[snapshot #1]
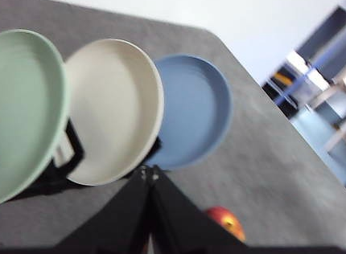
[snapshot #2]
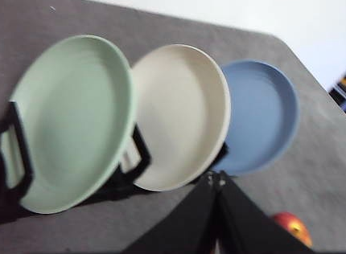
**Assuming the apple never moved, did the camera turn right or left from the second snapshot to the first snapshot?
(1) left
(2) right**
(2)

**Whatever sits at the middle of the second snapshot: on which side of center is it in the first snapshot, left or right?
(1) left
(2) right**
(1)

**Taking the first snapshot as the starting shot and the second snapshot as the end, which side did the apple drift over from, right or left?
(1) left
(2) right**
(1)

